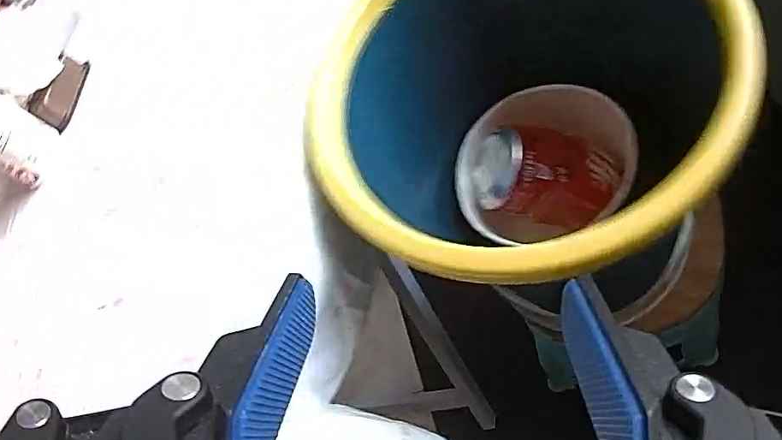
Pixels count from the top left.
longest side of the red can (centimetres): 10.4
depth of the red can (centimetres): 37.3
